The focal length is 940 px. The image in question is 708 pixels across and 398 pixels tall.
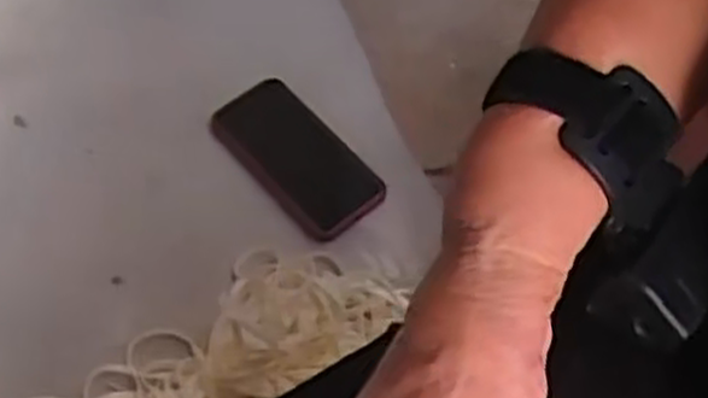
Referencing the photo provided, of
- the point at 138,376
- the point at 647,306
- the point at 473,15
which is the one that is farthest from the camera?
the point at 473,15

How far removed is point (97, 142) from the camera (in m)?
0.861

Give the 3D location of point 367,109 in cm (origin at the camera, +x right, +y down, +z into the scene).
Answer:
(1.3, -8.7, 91.2)

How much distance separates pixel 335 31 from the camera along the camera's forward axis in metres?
0.947

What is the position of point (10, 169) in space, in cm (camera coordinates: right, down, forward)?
(-31.3, -2.7, 84.0)

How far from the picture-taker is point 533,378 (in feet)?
0.931

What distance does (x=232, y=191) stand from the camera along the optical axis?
86.0cm

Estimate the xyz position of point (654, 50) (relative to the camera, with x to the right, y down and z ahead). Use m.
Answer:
(0.096, -0.048, 0.305)

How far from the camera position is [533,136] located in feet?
0.964

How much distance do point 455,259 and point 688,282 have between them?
82 millimetres

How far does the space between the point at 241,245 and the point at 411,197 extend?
165mm

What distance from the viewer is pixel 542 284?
287mm

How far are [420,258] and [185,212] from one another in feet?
0.705

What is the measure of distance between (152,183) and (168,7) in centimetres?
18.0

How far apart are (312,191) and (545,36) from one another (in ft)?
1.912

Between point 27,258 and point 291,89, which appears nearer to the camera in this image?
point 27,258

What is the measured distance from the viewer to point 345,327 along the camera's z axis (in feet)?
2.481

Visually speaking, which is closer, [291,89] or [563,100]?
[563,100]

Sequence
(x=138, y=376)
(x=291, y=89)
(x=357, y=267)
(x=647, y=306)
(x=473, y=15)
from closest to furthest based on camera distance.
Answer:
(x=647, y=306) → (x=138, y=376) → (x=357, y=267) → (x=291, y=89) → (x=473, y=15)

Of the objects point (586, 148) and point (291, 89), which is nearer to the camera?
point (586, 148)

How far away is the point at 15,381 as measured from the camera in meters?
0.756

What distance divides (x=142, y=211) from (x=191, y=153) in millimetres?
82

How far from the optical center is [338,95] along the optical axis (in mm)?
917
